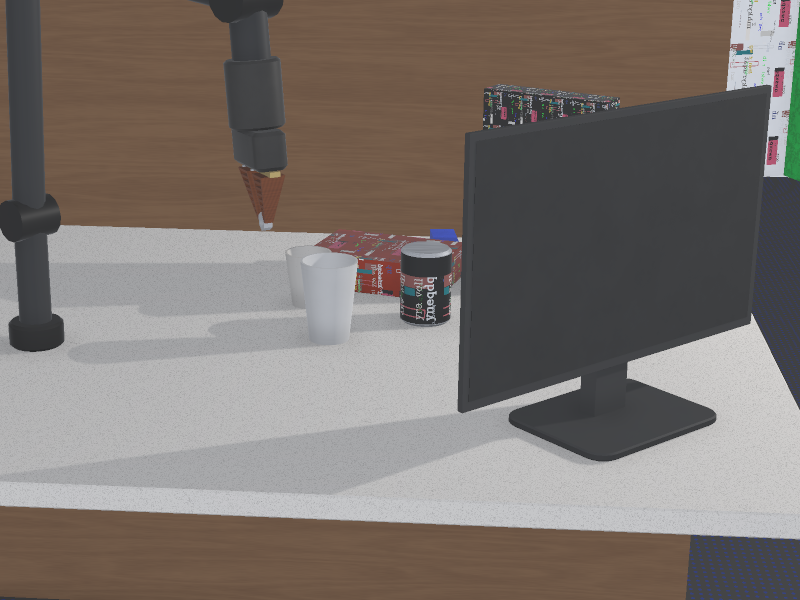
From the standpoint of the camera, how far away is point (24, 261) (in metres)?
2.047

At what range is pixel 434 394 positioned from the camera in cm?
194.3

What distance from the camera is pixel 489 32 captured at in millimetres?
2668

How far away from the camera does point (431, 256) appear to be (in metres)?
2.161

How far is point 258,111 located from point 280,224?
1.133 metres

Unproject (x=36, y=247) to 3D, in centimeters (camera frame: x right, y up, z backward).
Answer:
(-48.9, 7.1, -204.4)

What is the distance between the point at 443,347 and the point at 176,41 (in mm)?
918

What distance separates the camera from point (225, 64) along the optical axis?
1.673 m

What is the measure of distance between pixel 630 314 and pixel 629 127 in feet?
0.762

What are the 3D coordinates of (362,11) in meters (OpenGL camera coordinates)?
(-0.066, 0.507, -2.671)

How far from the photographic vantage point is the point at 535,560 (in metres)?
2.976

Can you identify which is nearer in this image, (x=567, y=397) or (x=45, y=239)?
(x=567, y=397)

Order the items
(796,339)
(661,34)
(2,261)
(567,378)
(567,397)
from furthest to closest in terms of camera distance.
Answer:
(796,339)
(661,34)
(2,261)
(567,397)
(567,378)

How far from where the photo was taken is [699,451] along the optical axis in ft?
5.845

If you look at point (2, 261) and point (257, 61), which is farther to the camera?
point (2, 261)

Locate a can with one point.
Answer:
(425, 283)

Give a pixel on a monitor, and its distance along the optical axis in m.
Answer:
[607,260], 1.780 m

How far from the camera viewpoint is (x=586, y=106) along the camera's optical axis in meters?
2.297

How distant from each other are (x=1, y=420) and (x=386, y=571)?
1.309 m
